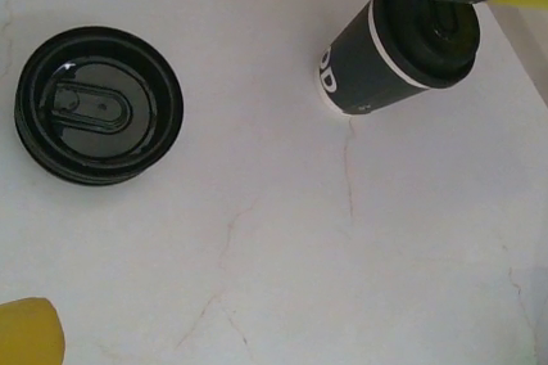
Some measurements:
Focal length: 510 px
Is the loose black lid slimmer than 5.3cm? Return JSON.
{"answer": false}
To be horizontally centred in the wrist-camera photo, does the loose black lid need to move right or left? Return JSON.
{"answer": "right"}
